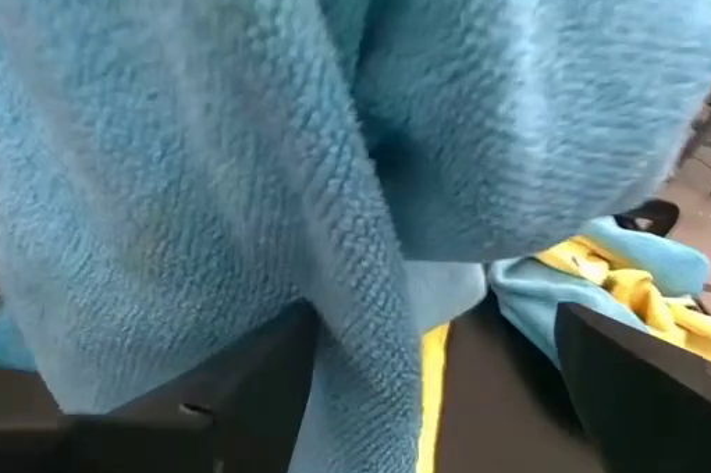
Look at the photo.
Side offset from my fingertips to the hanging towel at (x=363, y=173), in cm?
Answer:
1.6 left
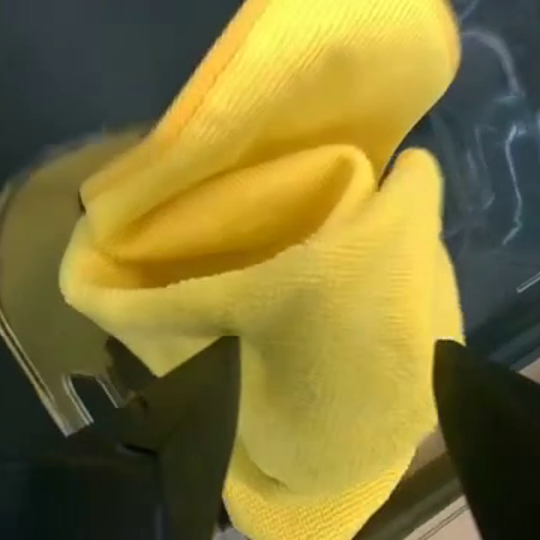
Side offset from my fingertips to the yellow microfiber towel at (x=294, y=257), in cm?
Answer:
1.1 left
